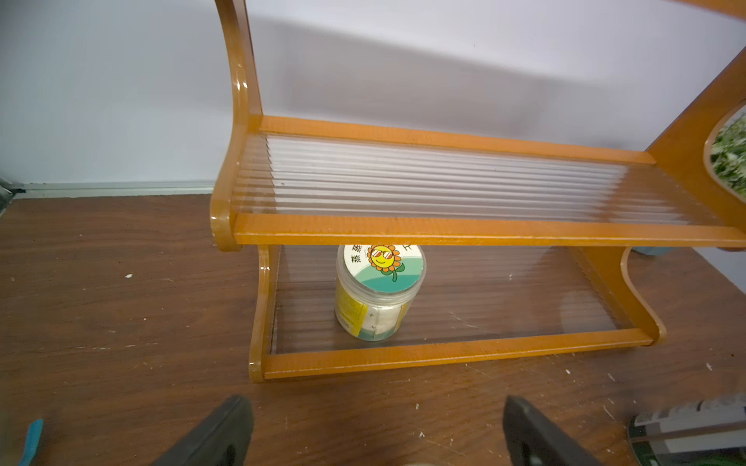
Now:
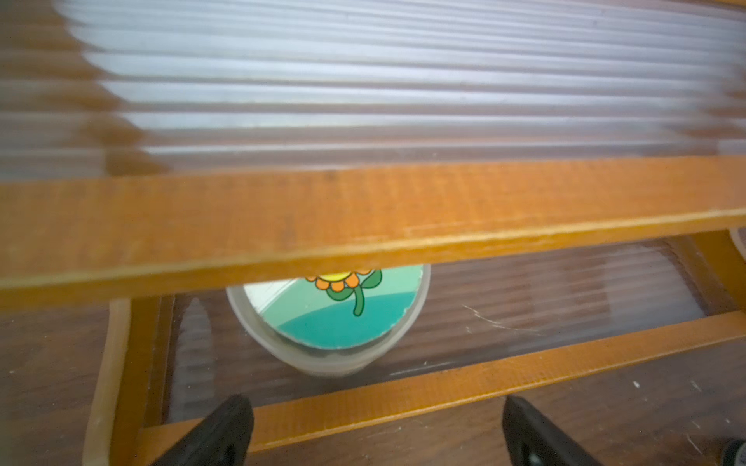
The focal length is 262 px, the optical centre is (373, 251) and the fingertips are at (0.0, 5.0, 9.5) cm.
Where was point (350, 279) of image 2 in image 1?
[391, 267]
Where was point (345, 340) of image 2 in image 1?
[389, 289]
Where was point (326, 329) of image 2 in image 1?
[381, 285]
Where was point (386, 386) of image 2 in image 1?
[401, 347]
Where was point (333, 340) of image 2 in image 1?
[383, 289]
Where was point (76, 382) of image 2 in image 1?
[222, 334]
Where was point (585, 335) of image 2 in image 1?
[529, 336]
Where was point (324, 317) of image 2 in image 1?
[380, 280]
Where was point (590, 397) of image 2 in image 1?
[535, 375]
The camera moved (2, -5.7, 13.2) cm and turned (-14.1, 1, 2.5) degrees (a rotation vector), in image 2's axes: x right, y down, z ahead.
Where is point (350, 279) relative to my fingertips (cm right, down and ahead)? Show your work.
In image 1: (391, 267)
Lens distortion: small
Without the rotation = (391, 267) rotated by (14.1, -1, -2.5) degrees = (386, 201)
Shift in y = 201 − 279 = -78 px
Pixels from centre = 201 − 251 = -50 px
Depth = (focal length × move down − pixels from centre × move ahead) / shift = (262 × (-5.7) − (-50) × 13.2) / (-78) = (-1493.4 − (-660)) / (-78) = -833.4 / (-78) = 10.7 cm
Right of the camera = (x − centre x) × depth / focal length = (350 − 373) × 10.7 / 262 = -0.9 cm
Down from the camera = (y − centre y) × depth / focal length = (279 − 251) × 10.7 / 262 = 1.1 cm
From the fingertips = (right, down, depth) − fingertips = (-0.9, 1.1, 10.7) − (0.0, 5.0, 9.5) = (-0.9, -3.9, 1.2) cm
Between the fingers? no
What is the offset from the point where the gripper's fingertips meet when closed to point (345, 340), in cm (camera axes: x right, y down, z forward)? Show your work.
In image 1: (389, 289)
Lens distortion: small
Without the rotation = (389, 289) rotated by (14.1, -1, -2.5) degrees = (385, 224)
Shift in y = 224 − 340 = -116 px
Pixels from centre = 224 − 251 = -27 px
Depth = (focal length × move down − pixels from centre × move ahead) / shift = (262 × (-5.7) − (-27) × 13.2) / (-116) = (-1493.4 − (-356.4)) / (-116) = -1137 / (-116) = 9.8 cm
Right of the camera ≈ -1.0 cm
Down from the camera ≈ 3.1 cm
From the fingertips = (right, down, depth) − fingertips = (-1.0, 3.1, 9.8) − (0.0, 5.0, 9.5) = (-1.0, -1.9, 0.3) cm
Between the fingers? maybe
